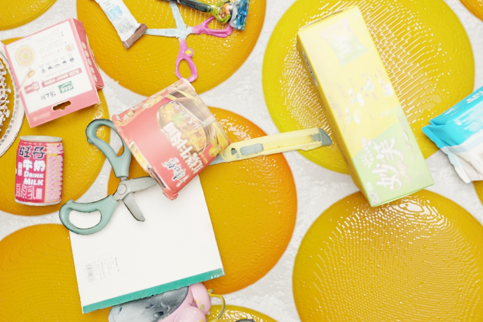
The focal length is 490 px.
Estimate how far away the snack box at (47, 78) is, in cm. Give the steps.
Edges: (42, 29), (72, 112)
Actual span across the view ~ 12.8 cm
Span in the image = sqrt((72 - 42)**2 + (112 - 29)**2) = 88 px
Depth = focal length * actual span / span in the image = 490 * 12.8 / 88 = 71.3 cm
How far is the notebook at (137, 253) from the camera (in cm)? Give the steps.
Edges: (74, 262), (212, 226)
Actual span across the view ~ 20.1 cm
Span in the image = sqrt((212 - 74)**2 + (262 - 226)**2) = 143 px
Depth = focal length * actual span / span in the image = 490 * 20.1 / 143 = 68.9 cm
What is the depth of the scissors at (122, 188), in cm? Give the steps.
Edges: (111, 120), (74, 233)
Actual span across the view ~ 16.8 cm
Span in the image = sqrt((111 - 74)**2 + (233 - 120)**2) = 119 px
Depth = focal length * actual span / span in the image = 490 * 16.8 / 119 = 69.2 cm
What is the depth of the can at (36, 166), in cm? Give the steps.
Edges: (39, 135), (39, 206)
Actual span across the view ~ 10.1 cm
Span in the image = 206 - 135 = 71 px
Depth = focal length * actual span / span in the image = 490 * 10.1 / 71 = 69.7 cm
